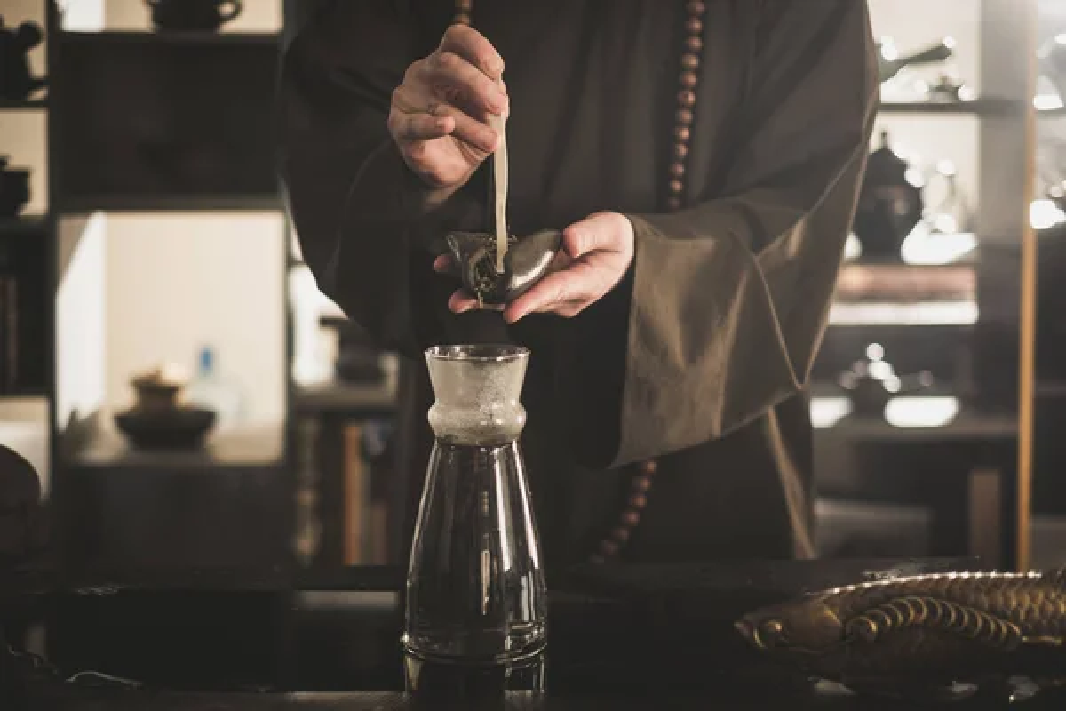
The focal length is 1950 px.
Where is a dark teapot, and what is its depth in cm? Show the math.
Position in the image: (887, 203)
Edges: (882, 258), (887, 132)
Size in pixels = sqrt((887 - 882)^2 + (258 - 132)^2) = 126 px
Actual size: about 17.0 cm
Depth = focal length * actual size / size in pixels = 1950 * 17.0 / 126 = 263.1 cm
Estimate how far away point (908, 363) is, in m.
2.930
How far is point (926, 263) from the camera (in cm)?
282.7
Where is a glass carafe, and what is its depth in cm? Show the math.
Position in the image: (475, 519)
Edges: (475, 665), (478, 345)
Size in pixels = sqrt((478 - 475)^2 + (665 - 345)^2) = 320 px
Actual size: about 27.0 cm
Depth = focal length * actual size / size in pixels = 1950 * 27.0 / 320 = 164.5 cm
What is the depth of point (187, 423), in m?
2.765
